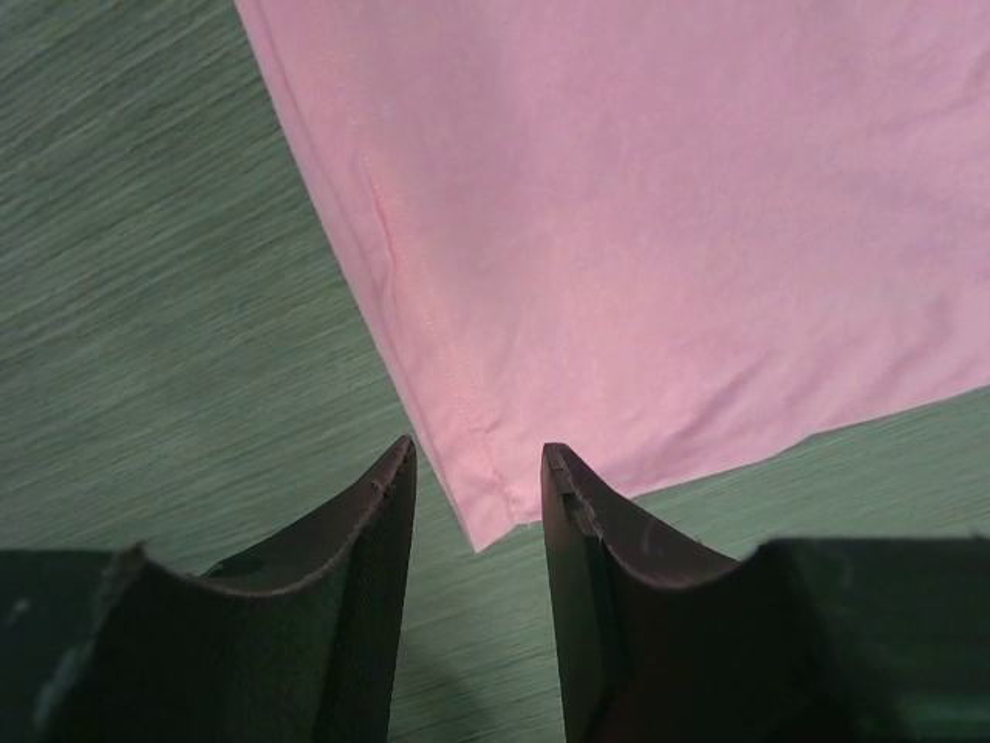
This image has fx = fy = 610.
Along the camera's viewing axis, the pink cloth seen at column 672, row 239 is 20.6 cm out.
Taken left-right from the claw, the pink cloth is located 6.4 cm to the right.
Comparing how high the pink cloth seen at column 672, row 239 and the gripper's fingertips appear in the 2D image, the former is higher.
